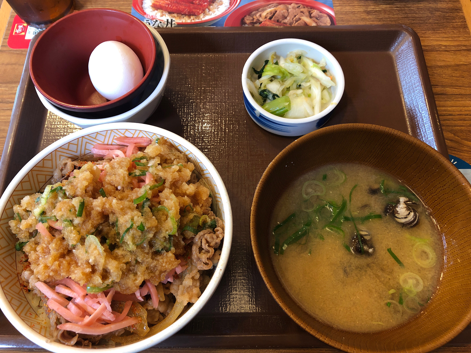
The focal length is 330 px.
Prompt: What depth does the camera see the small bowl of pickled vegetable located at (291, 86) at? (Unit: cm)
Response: about 28.3 cm

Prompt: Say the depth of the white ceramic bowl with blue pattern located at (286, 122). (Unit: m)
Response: about 0.253 m

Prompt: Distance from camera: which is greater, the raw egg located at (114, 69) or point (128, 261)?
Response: the raw egg located at (114, 69)

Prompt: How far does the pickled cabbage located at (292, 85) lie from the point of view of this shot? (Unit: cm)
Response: about 28.4 cm

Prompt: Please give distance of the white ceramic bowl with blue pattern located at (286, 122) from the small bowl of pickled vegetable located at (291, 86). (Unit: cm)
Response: about 4.7 cm

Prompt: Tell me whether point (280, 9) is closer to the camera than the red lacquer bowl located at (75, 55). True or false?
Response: false

